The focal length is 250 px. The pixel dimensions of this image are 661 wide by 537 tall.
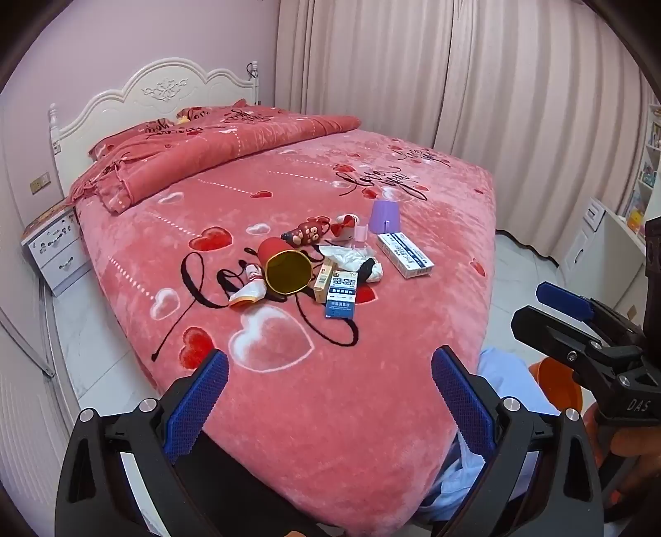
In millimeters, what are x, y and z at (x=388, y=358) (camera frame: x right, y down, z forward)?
(73, 89, 293)

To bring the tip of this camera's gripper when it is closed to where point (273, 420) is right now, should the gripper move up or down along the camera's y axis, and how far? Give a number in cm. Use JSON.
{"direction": "down", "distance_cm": 10.4}

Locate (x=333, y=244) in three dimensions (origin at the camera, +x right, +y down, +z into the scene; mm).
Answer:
(11, -75, 472)

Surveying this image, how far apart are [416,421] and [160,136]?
4.652 ft

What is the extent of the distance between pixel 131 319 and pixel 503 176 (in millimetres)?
2163

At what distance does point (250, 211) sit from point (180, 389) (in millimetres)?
541

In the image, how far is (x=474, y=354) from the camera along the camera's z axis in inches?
13.44

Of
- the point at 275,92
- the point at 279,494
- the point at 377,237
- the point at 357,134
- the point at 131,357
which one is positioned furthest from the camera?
the point at 275,92

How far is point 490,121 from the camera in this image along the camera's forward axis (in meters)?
1.24

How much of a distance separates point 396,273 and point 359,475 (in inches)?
12.21

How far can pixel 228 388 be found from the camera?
249mm

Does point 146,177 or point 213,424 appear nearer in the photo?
point 213,424

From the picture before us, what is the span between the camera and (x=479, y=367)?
334mm

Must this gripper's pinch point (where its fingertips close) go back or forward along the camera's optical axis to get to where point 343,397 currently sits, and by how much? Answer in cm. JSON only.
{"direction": "forward", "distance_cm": 12.3}

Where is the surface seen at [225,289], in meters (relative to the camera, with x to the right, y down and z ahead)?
(-0.155, 0.007, 0.365)

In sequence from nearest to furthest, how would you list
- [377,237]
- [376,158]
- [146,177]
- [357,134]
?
1. [377,237]
2. [146,177]
3. [376,158]
4. [357,134]

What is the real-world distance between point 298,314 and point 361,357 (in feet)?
0.34

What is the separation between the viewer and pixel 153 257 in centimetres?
41.2

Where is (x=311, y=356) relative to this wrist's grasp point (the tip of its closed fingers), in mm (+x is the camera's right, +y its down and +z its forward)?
(-19, 49, 158)

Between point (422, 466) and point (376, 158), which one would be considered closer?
point (422, 466)

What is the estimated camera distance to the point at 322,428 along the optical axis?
0.23 meters

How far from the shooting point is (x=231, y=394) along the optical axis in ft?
0.80

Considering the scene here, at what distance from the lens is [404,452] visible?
21.6 cm

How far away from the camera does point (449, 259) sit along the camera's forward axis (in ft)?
1.53

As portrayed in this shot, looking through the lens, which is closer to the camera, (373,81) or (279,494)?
(279,494)

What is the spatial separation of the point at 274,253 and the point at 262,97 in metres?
2.52

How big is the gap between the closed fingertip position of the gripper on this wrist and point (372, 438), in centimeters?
15.9
